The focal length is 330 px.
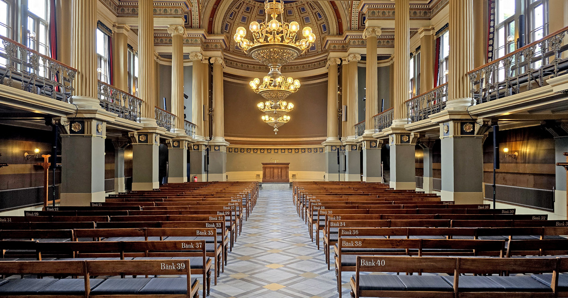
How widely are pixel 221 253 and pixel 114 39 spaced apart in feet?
49.1

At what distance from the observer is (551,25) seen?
9289mm

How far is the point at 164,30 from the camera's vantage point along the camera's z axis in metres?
17.6

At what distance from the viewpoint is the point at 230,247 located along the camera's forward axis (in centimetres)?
635

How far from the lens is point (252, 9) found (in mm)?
24703

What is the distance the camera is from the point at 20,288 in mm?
2797

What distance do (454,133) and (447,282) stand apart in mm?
5642

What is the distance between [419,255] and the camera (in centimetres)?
367

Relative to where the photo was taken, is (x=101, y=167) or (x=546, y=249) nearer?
(x=546, y=249)

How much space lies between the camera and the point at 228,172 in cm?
2520

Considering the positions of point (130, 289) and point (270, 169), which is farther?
point (270, 169)

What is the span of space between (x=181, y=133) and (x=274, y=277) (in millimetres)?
11618

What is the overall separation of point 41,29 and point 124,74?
18.0 ft

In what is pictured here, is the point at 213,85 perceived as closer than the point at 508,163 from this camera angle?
No

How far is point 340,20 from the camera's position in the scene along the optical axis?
72.7 feet

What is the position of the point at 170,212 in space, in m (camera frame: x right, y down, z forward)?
(-2.01, 1.12, 5.91)

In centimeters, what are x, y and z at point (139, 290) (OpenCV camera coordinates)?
(-121, 119, 280)

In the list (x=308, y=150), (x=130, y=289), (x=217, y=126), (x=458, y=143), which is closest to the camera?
(x=130, y=289)

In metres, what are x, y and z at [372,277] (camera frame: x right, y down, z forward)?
(0.83, 1.21, 3.12)

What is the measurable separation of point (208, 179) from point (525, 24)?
16.1 metres

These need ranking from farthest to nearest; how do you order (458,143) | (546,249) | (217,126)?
(217,126)
(458,143)
(546,249)

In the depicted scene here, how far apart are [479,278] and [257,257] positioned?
372cm

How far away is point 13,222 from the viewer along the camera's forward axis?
4781 mm
